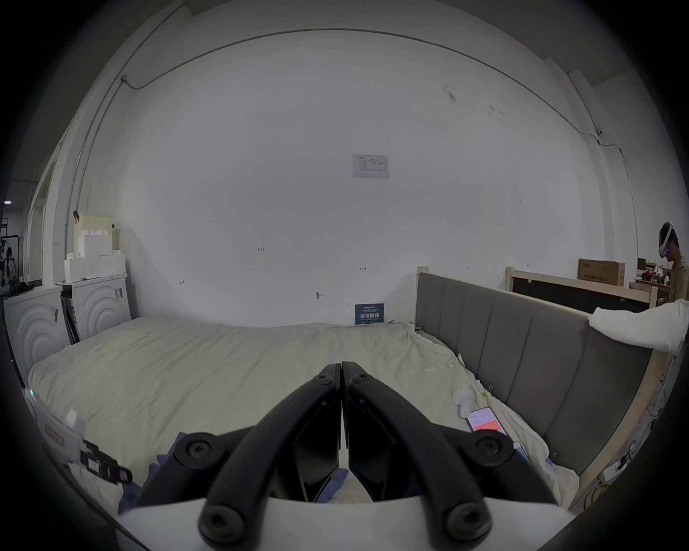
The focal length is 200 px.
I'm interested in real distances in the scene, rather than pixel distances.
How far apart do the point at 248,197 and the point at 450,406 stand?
4.533 feet

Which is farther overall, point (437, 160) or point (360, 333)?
point (437, 160)

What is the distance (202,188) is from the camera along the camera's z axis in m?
1.064

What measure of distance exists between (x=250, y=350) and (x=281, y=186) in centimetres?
91.6

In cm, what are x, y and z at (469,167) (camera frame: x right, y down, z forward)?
(89.1, -78.2, 115.2)

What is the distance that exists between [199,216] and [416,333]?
57.61 inches

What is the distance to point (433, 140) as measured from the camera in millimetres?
1120

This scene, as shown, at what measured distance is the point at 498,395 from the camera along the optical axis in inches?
15.37

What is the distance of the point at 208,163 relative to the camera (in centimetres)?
104.4

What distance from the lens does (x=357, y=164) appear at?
44.14 inches

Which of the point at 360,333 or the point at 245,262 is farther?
the point at 245,262

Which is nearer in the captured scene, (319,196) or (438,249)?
(319,196)

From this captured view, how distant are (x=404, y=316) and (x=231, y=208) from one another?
1.285 metres

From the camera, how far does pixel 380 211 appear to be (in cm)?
116.1

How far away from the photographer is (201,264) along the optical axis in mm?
1120

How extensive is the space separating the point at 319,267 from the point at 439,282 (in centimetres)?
66.0

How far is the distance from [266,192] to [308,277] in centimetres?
57.6

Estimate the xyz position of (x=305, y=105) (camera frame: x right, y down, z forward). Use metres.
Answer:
(-0.267, -1.157, 1.046)

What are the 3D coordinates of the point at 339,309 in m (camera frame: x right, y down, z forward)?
(-0.034, 0.198, 1.206)

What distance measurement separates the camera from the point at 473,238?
3.974 feet

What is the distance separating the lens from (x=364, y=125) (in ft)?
3.579
